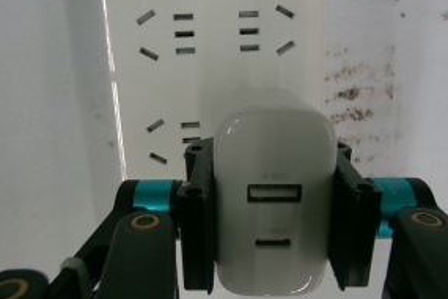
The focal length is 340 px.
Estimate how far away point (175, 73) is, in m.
0.135
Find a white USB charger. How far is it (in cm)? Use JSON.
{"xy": [274, 213], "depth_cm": 8.6}
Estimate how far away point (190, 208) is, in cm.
7.7
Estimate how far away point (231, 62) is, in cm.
13.5
